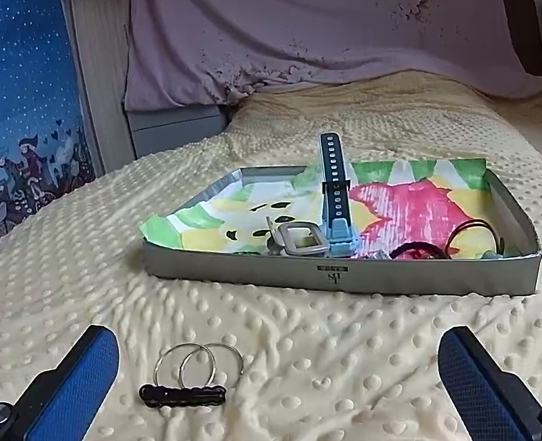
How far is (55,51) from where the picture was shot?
3.478ft

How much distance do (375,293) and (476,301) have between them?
0.077 m

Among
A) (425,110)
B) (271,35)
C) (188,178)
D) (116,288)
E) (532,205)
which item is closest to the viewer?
(116,288)

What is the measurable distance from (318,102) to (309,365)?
1143 millimetres

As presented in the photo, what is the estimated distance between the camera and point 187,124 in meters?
1.508

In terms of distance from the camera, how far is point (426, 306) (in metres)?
0.255

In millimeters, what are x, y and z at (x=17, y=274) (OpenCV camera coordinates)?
(-282, 61, 373)

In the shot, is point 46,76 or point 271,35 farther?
point 271,35

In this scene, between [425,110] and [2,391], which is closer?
[2,391]

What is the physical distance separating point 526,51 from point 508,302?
5.648 feet

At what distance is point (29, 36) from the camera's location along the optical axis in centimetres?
94.2

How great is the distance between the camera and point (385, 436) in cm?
16.3

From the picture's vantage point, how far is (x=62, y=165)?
3.600 ft

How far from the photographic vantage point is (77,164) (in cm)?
118.2

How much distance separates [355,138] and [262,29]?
0.965 metres

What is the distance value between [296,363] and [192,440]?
7.9cm

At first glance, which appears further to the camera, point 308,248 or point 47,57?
point 47,57

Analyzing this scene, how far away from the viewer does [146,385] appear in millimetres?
228

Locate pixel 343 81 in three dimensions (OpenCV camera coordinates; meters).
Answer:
(0.260, -0.500, 1.351)

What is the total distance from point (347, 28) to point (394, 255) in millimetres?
1475

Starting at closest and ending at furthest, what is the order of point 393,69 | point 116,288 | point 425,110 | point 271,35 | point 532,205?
point 116,288, point 532,205, point 425,110, point 393,69, point 271,35

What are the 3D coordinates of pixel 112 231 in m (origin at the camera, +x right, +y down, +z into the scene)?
(-0.192, 0.013, 0.456)

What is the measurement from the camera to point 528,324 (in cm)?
21.5
